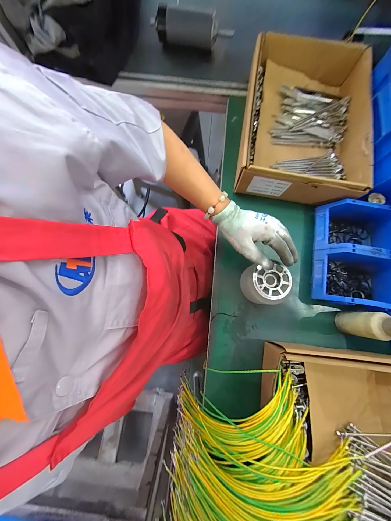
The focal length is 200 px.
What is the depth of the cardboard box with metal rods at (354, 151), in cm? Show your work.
Edge pixels: (301, 36), (301, 204)
Physical span ≈ 39.9 cm
Apparent span = 204 - 36 = 168 px
Depth = focal length · physical span / apparent span = 200 · 39.9 / 168 = 47.5 cm
